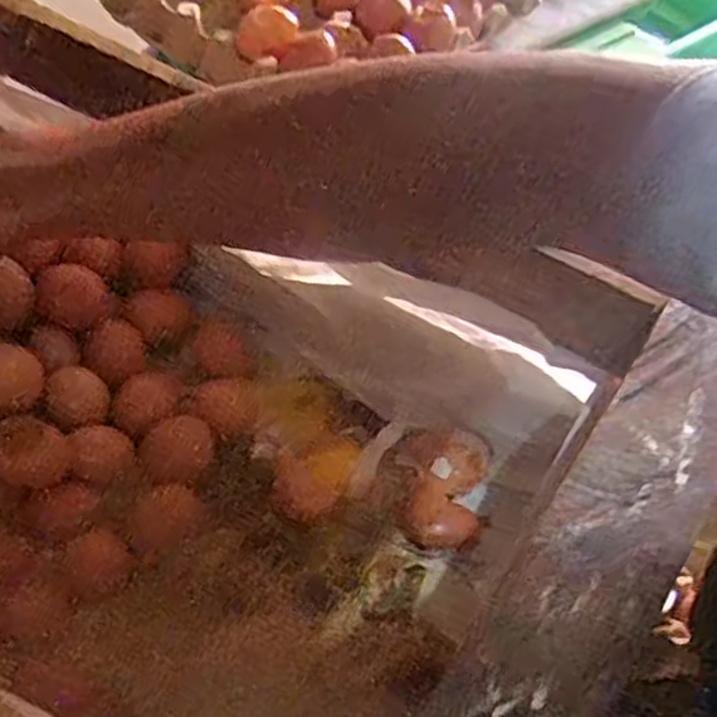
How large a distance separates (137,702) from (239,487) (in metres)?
0.149

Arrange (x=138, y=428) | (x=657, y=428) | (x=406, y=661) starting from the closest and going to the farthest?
(x=657, y=428), (x=406, y=661), (x=138, y=428)

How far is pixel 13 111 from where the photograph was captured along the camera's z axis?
1.657ft

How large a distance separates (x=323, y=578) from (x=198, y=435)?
12.4 centimetres

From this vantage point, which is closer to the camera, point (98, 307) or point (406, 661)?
point (406, 661)

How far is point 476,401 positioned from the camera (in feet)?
1.665

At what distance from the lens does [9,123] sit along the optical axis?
508 millimetres

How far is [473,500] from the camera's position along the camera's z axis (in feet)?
1.649

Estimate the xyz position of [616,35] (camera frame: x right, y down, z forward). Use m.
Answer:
(0.240, -0.301, 0.832)

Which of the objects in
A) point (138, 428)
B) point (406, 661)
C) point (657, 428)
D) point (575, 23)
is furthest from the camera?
point (575, 23)

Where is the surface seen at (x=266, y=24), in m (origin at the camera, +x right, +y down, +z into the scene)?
(-0.081, -0.276, 0.684)

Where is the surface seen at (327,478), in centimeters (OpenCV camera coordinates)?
(-2.0, 7.9, 49.8)

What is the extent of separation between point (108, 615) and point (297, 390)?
19.6 cm

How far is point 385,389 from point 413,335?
1.60 inches

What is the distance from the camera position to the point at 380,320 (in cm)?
50.4

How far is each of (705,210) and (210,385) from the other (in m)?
0.321

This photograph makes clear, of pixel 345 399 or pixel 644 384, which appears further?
pixel 345 399

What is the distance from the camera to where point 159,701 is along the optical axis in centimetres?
38.9

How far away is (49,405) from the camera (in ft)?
1.530

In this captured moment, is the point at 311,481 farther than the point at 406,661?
Yes

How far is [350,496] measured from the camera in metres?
0.494

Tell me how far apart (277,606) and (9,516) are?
17.2 cm

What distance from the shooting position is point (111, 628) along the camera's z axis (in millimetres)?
407
